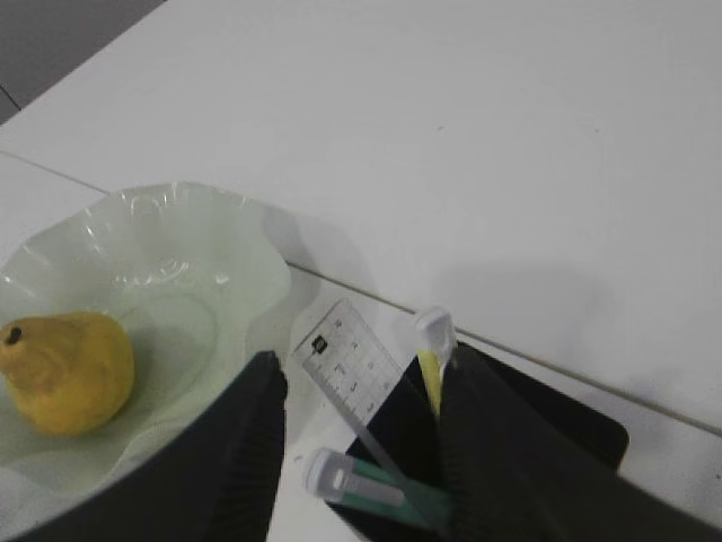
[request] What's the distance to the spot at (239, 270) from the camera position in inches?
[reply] 14.6
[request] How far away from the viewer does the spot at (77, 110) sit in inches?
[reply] 24.9
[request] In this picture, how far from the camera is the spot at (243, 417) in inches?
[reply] 3.5
